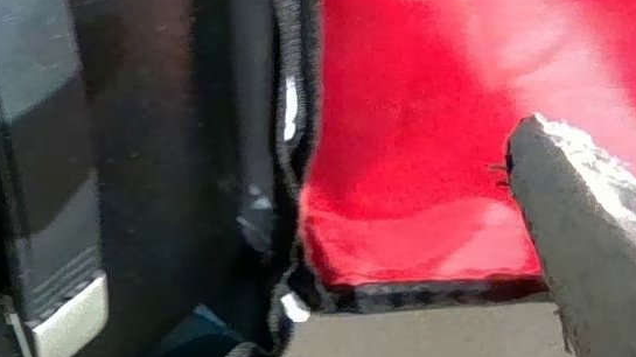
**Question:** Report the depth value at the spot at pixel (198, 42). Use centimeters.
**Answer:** 23.5

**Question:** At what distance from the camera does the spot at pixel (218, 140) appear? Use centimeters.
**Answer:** 26.3

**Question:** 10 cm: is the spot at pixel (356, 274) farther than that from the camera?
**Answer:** Yes.

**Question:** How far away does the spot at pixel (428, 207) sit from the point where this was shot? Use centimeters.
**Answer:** 28.7

